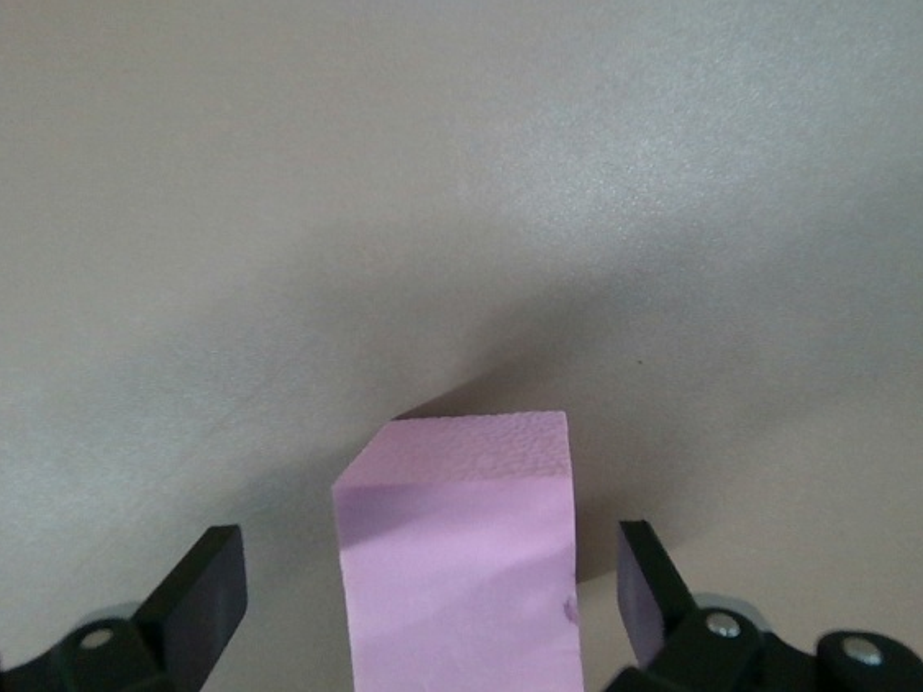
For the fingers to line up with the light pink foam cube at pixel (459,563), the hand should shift 0.3 inches to the right.
